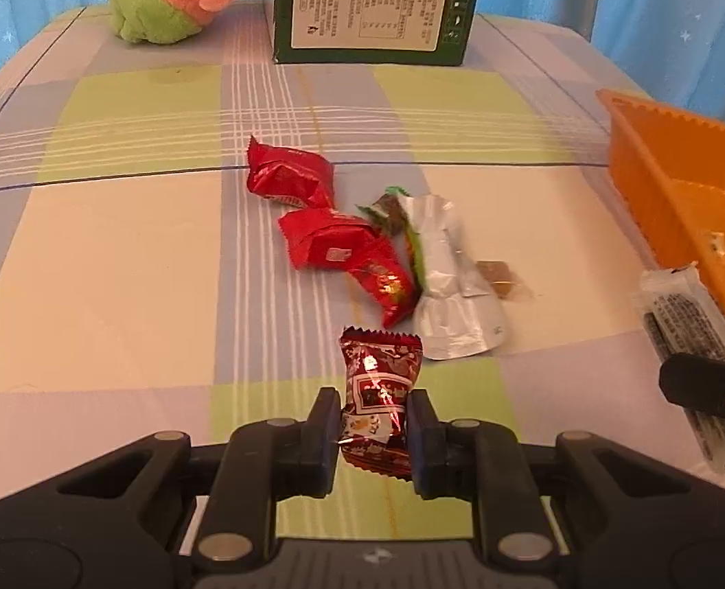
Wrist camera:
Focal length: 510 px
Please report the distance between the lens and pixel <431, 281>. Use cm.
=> 27.4
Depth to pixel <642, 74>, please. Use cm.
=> 79.3
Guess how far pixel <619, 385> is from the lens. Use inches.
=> 10.4
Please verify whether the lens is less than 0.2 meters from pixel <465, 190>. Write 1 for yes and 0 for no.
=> 0
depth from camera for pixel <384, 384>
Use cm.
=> 15.4
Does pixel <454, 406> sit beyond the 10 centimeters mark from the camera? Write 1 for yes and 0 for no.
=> 1
